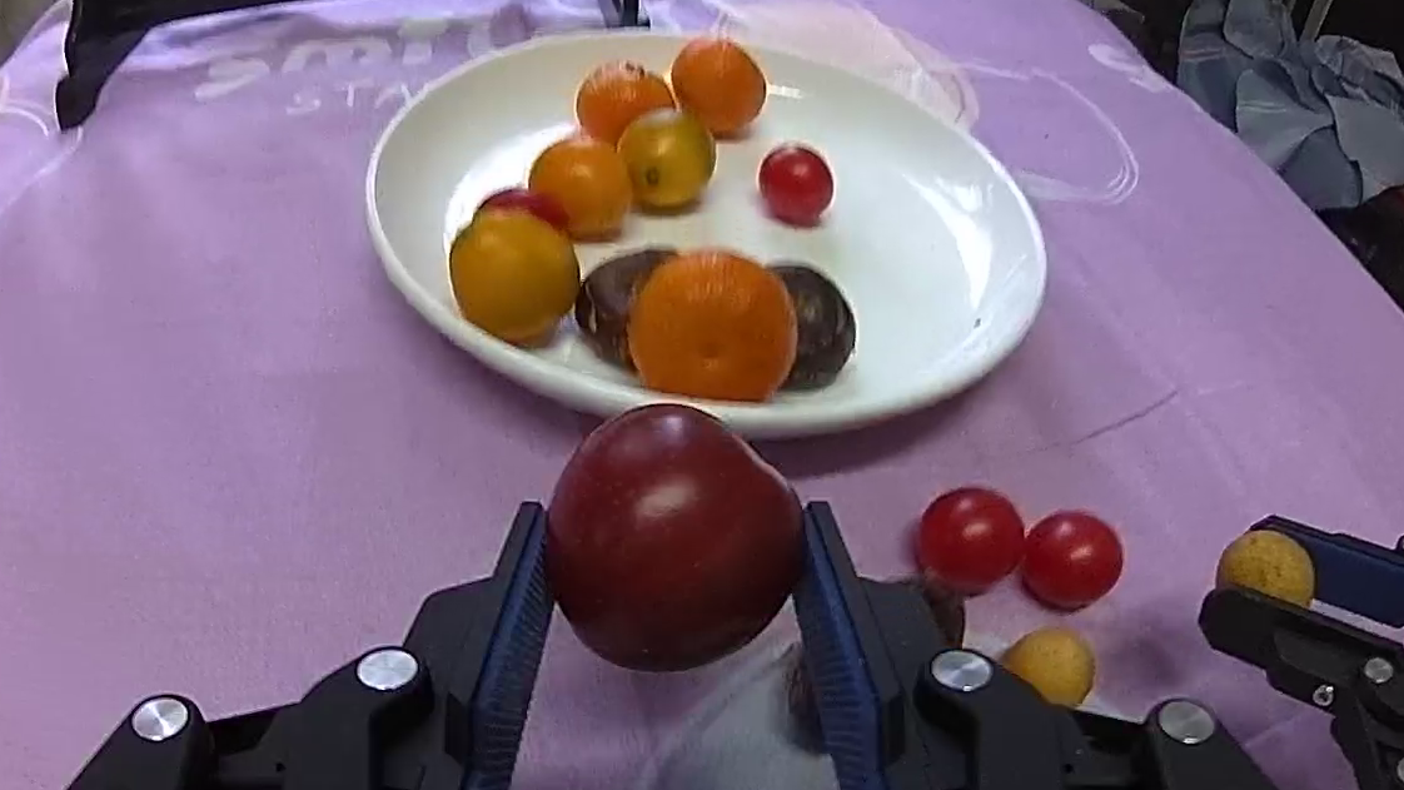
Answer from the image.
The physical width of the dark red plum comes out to 4 centimeters.
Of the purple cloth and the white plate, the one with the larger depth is the white plate.
